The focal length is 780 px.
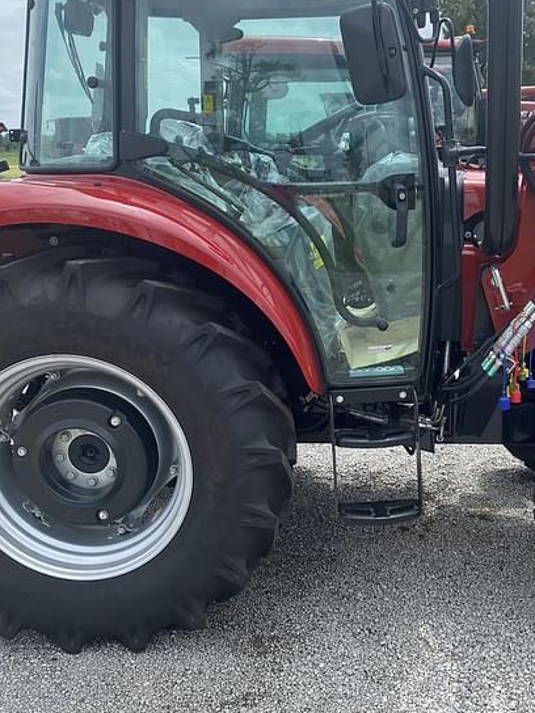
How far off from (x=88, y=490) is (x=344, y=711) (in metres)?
1.09

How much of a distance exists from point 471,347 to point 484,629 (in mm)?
964

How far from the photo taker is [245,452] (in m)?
2.38

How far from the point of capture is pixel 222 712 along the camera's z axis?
2241mm

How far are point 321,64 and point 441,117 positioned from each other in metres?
0.67

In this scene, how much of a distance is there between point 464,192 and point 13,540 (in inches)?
76.4

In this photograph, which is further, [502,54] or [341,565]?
[341,565]

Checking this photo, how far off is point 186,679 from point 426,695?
2.36 ft

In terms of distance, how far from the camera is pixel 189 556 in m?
2.47

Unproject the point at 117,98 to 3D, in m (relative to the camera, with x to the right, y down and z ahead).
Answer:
(-0.46, -0.80, 2.45)

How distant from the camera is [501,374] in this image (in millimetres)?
2616

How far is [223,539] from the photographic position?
245cm

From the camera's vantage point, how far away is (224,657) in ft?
8.06

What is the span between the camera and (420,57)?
2464 mm

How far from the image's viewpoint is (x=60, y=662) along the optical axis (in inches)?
98.6

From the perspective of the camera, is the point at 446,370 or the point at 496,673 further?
the point at 446,370

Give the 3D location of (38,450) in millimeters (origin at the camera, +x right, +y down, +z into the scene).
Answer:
(-737, 304, 2579)

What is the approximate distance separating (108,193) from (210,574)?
48.1 inches

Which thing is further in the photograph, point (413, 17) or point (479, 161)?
point (479, 161)

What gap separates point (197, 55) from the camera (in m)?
2.46

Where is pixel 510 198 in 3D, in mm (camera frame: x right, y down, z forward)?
(783, -509, 2450)
